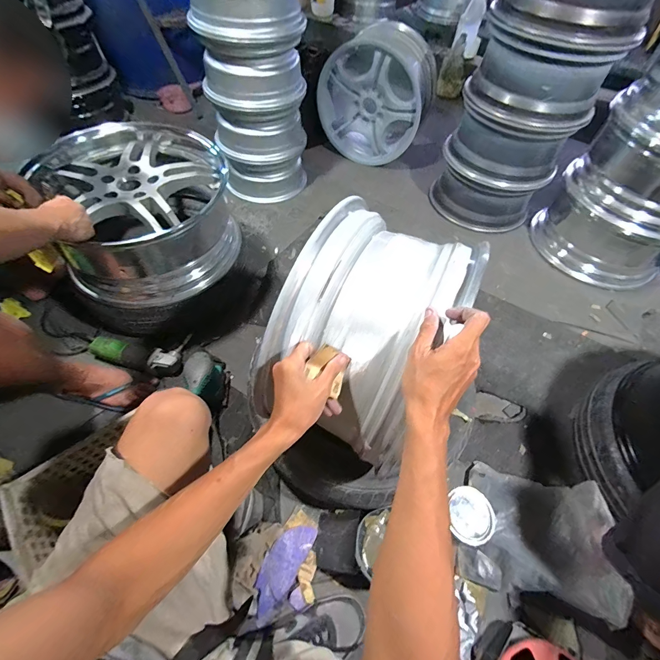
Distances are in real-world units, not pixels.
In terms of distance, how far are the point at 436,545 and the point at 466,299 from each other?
28.1 cm

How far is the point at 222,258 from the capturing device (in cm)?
93.2

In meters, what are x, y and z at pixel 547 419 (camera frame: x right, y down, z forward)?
(0.591, 0.243, 0.892)

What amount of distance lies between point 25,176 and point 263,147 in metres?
0.752

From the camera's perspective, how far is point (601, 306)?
1.115m

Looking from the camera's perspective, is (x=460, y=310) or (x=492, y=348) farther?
(x=492, y=348)

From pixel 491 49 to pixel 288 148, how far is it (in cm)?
75.1

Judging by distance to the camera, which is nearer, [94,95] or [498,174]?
[498,174]

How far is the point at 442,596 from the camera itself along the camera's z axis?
28.5 centimetres

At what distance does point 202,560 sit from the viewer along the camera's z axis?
441mm

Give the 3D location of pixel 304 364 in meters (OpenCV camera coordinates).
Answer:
(-0.034, 0.047, 0.441)

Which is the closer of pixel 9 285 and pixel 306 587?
pixel 306 587

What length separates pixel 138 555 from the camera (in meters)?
0.331

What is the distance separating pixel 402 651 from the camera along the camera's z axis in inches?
10.70

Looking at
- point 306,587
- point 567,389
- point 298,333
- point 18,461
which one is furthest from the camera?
point 567,389

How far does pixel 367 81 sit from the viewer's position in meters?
1.345

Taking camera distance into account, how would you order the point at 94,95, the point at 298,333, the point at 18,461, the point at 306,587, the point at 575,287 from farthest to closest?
the point at 94,95
the point at 575,287
the point at 18,461
the point at 306,587
the point at 298,333

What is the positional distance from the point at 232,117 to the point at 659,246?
153.1 cm

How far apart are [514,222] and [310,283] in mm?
1209

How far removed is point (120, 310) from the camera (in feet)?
2.904

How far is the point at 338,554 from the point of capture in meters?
0.683

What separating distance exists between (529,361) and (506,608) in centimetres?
63.7

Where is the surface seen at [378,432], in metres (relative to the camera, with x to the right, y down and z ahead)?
(0.070, 0.148, 0.472)
